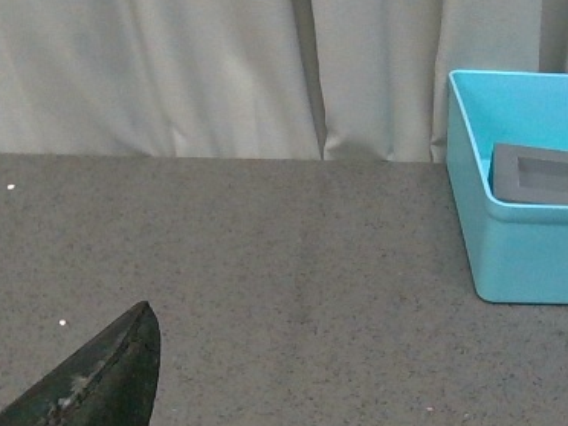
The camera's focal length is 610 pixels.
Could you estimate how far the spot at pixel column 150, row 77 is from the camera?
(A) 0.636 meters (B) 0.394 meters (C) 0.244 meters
(A)
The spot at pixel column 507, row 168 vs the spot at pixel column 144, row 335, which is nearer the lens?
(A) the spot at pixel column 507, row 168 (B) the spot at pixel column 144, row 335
(B)
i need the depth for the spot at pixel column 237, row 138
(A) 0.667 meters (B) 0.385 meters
(A)
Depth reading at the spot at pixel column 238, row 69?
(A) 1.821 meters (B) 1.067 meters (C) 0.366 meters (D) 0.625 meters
(D)
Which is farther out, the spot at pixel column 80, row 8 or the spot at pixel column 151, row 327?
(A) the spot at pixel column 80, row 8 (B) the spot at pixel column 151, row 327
(A)
